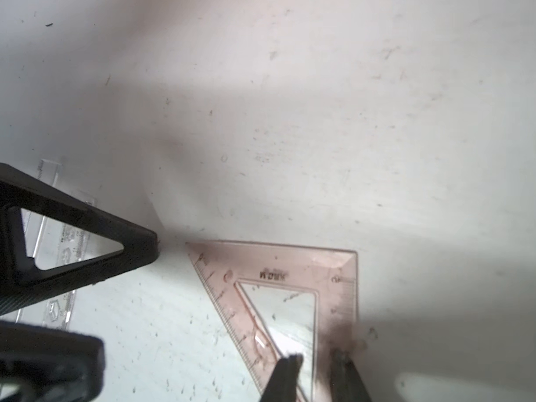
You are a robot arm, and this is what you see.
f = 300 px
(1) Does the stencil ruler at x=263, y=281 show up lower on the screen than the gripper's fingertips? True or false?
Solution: False
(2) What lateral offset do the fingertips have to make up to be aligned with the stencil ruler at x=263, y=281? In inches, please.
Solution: left by 0.7
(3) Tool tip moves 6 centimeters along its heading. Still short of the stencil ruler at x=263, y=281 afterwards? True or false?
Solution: False
